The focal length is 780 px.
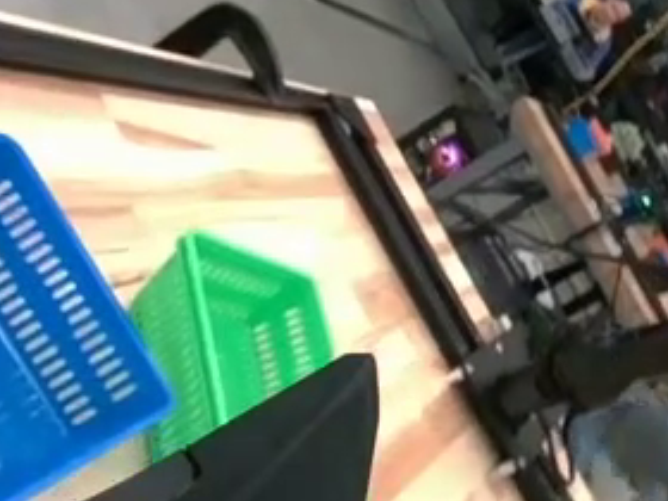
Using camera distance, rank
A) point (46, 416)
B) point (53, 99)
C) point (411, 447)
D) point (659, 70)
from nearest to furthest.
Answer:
1. point (46, 416)
2. point (53, 99)
3. point (411, 447)
4. point (659, 70)

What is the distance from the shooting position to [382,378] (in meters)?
0.67

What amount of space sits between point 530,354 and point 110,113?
1.567 ft

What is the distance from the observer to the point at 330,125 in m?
0.83

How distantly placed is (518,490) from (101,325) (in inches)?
20.28

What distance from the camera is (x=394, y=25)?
4.20m

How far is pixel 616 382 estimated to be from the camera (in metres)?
0.68

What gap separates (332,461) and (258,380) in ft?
1.47

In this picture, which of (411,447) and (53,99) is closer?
(53,99)

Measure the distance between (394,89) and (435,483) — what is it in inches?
126.64

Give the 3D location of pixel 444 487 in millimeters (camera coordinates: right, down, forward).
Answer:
(95, 203, 656)

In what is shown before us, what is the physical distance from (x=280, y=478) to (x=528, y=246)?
313.4 centimetres

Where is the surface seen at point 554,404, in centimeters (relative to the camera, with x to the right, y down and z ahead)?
(22.6, 15.9, 76.9)

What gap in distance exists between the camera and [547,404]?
765 millimetres

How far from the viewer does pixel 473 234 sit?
294.6 centimetres

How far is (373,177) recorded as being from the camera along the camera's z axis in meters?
0.84

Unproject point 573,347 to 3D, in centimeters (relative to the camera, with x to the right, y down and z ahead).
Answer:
(23.1, 9.4, 71.9)

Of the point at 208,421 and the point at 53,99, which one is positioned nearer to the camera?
the point at 208,421

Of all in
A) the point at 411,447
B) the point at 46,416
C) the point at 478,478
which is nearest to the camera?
the point at 46,416

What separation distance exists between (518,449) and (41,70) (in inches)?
20.97

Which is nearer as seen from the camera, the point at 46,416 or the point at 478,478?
the point at 46,416

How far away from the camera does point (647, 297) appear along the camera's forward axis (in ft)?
6.04

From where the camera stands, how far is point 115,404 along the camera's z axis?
15.51 inches
